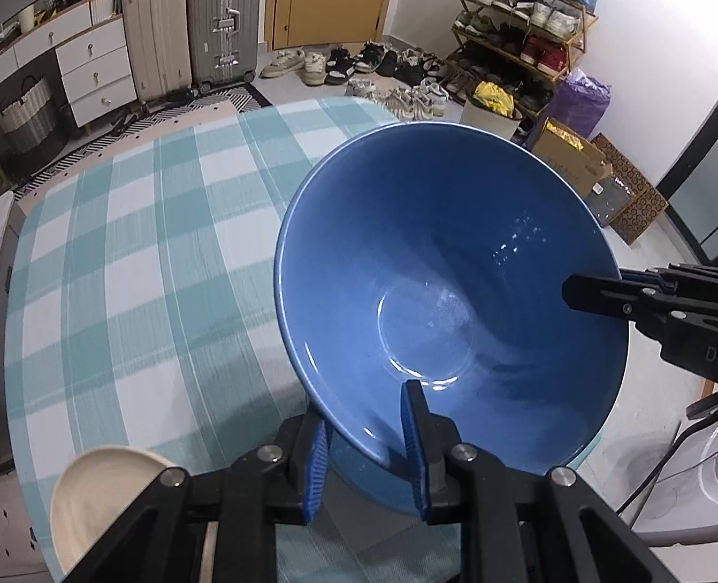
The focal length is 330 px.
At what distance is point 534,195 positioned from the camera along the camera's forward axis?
0.533ft

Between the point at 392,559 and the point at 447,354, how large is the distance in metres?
0.192

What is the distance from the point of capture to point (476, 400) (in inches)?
6.47

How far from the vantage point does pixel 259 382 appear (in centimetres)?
27.5

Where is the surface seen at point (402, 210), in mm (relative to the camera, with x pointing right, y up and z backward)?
(23, 44, -173)

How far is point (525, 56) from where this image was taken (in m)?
1.104

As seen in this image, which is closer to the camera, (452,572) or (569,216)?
(569,216)

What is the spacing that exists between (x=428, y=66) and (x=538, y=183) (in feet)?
6.600

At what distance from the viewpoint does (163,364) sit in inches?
10.46

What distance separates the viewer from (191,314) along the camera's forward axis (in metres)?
0.296

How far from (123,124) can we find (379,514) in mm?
1781

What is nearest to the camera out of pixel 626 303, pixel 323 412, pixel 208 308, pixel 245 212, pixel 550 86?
pixel 323 412

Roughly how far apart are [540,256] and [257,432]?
0.826ft

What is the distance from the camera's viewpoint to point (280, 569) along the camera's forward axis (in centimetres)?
19.0

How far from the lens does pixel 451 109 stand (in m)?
1.538

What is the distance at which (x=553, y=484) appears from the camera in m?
0.058

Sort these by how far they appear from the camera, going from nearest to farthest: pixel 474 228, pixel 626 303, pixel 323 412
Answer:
pixel 323 412 < pixel 626 303 < pixel 474 228

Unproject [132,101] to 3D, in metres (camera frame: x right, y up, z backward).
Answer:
(-1.123, 0.950, -1.136)

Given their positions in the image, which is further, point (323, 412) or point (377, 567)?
point (377, 567)

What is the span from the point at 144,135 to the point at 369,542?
1.598 m

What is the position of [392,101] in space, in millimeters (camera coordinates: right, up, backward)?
(144, 849, -1286)

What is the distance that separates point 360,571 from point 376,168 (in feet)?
0.964

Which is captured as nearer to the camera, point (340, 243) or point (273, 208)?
point (340, 243)
